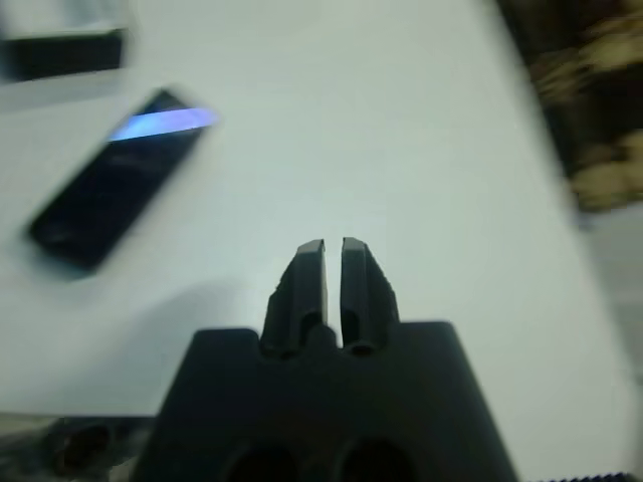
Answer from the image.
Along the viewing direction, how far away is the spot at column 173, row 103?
5.2 in, roughly.
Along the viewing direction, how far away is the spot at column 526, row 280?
12.8 in, roughly.
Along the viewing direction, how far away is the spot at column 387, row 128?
9.5 in, roughly.
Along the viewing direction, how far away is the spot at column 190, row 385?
2.1 in, roughly.
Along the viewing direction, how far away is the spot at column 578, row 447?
12.6 in, roughly.
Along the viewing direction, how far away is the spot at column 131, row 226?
4.5 in, roughly.
